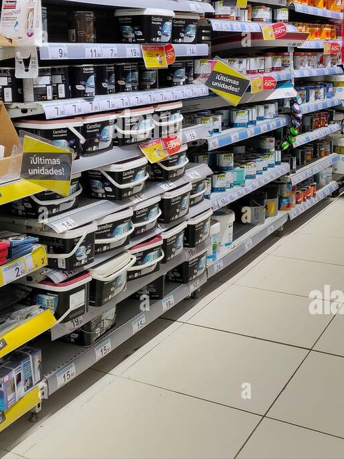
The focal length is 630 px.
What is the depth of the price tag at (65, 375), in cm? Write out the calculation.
Edges: (74, 363), (56, 389)
True size: about 12.8 cm
Apparent size = sqrt((74 - 56)^2 + (389 - 363)^2) = 32 px
Distance = focal length * true size / apparent size = 630 * 12.8 / 32 = 252.0 cm
